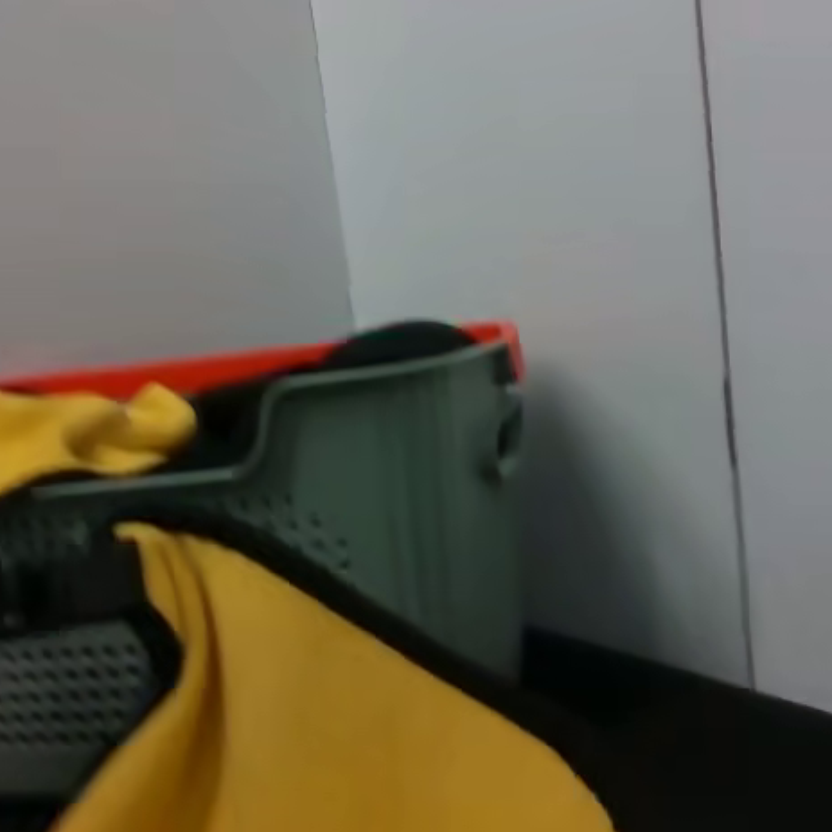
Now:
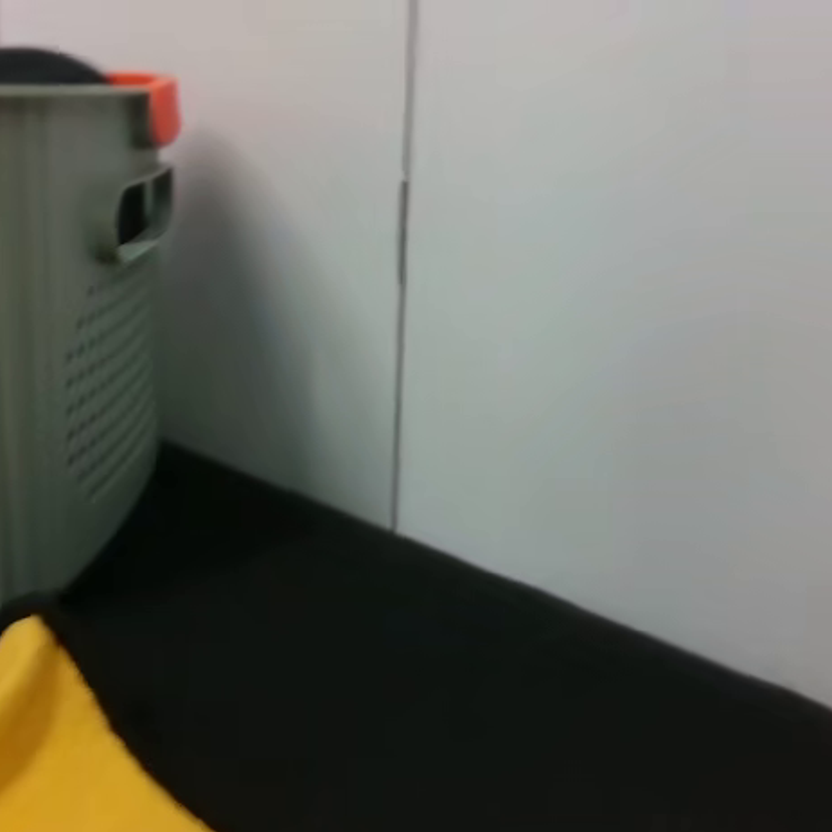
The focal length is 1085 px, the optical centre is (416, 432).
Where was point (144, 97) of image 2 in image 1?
[505, 349]
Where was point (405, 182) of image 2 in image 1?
[726, 380]
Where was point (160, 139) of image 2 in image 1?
[516, 378]
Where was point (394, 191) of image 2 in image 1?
[719, 389]
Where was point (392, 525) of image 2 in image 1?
[751, 685]
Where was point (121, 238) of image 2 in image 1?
[498, 458]
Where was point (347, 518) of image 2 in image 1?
[705, 682]
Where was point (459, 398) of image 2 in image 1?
[800, 562]
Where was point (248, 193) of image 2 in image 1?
[581, 404]
